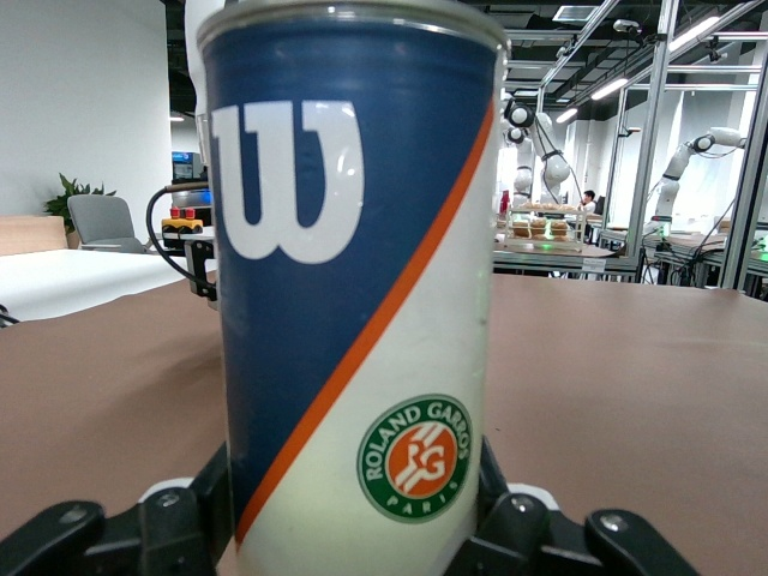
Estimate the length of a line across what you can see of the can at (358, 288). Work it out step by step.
Real span ≈ 6.1 cm
Edge pixels: (219, 288), (489, 288)
Span in the image = 489 - 219 = 270 px
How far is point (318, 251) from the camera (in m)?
0.090
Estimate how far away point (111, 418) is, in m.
0.354
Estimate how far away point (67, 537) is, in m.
0.096
